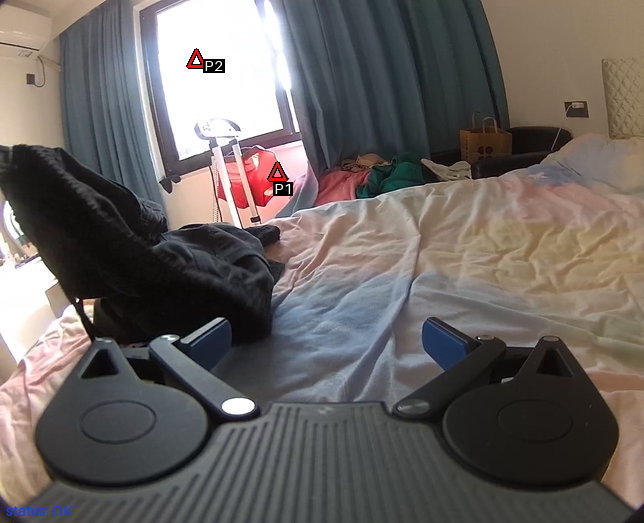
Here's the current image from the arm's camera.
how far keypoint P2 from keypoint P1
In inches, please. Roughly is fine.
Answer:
Approximately 44 in.
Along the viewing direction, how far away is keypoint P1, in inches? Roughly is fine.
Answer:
Approximately 55 in.
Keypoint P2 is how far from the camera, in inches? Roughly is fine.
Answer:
Approximately 61 in.
